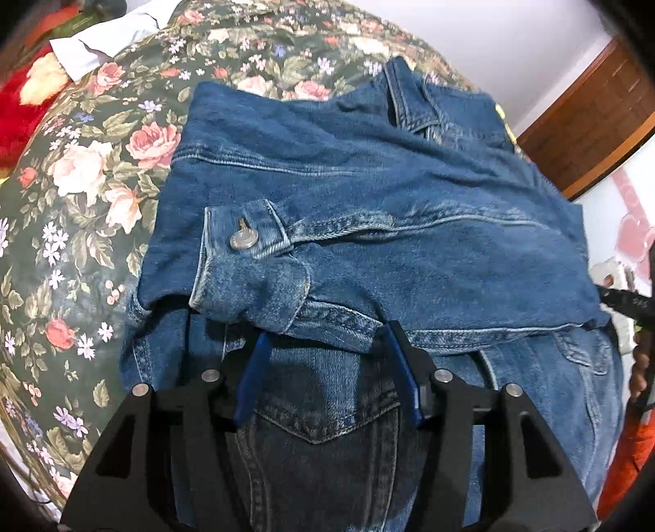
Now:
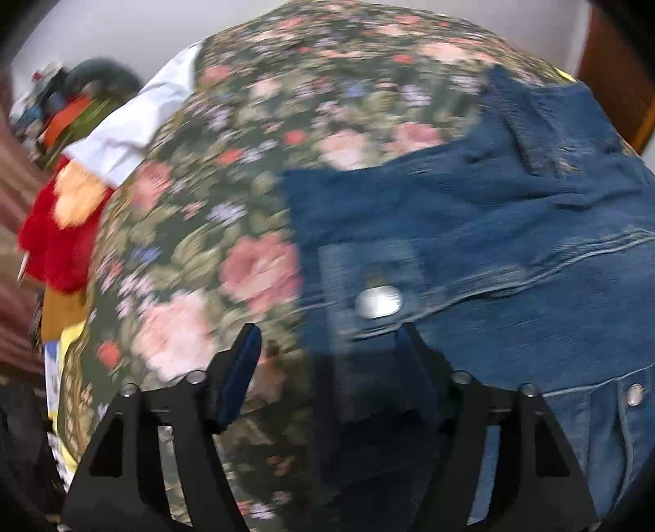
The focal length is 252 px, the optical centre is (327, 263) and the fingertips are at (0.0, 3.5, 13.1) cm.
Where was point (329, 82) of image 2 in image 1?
[266, 42]
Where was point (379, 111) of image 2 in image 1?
[290, 69]
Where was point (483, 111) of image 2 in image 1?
[370, 83]
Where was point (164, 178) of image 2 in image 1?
[116, 78]
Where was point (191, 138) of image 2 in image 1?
[149, 54]
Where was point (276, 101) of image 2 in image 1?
[220, 46]
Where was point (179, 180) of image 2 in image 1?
[126, 81]
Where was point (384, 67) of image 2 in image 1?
[314, 43]
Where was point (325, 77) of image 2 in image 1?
[265, 39]
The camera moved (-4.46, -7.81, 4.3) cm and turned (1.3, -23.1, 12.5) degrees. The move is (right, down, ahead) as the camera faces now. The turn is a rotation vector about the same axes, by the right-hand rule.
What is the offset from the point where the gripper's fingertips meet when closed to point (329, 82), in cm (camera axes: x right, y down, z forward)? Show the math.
In image 1: (266, 42)
Lens distortion: too large to triangulate
Estimated depth ≈ 21.2 cm
Right of the camera ≈ 0.1 cm
Down from the camera ≈ -18.9 cm
From the fingertips = (right, down, depth) - fingertips = (0.1, -18.9, 21.2) - (0.0, 3.5, 13.1) = (0.1, -22.4, 8.1) cm
If I closed now, would that point be between the fingertips? no
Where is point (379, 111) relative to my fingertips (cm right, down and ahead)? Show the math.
In image 1: (290, 69)
Lens distortion: too large to triangulate
Estimated depth ≈ 20.3 cm
Right of the camera ≈ 4.9 cm
Down from the camera ≈ -14.3 cm
From the fingertips = (right, down, depth) - fingertips = (4.9, -14.3, 20.3) - (0.0, 3.5, 13.1) = (4.9, -17.8, 7.2) cm
If I closed now, would that point be between the fingertips? no
